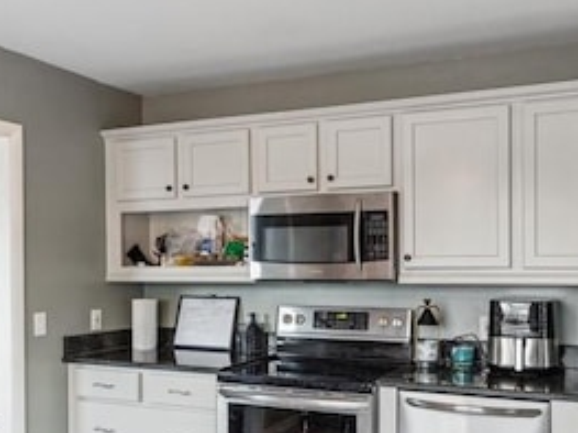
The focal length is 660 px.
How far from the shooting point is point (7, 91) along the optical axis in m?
3.38

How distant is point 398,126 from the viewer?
126 inches

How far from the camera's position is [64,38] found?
3242mm

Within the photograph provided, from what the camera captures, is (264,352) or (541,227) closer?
(541,227)

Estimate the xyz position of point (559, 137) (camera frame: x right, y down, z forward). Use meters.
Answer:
(1.17, -0.33, 2.87)

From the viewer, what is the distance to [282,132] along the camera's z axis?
3465mm

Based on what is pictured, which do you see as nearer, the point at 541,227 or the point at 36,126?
the point at 541,227

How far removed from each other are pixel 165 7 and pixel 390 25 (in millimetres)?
950

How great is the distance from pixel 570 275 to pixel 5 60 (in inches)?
111

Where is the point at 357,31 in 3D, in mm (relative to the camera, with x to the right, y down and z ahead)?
(311, -807, 3086)

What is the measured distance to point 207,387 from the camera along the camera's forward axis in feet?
10.3

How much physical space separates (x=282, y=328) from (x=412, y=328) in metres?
0.73

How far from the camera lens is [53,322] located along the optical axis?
3.49 m

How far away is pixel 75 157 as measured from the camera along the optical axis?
12.3ft

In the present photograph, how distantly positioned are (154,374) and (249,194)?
104 cm

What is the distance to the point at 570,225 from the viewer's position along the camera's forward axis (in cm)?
282

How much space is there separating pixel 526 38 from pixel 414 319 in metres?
1.41

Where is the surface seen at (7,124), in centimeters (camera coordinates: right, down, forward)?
(-134, -42, 333)

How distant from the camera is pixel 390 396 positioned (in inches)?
108

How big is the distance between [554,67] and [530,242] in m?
0.89

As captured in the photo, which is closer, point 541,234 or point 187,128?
point 541,234
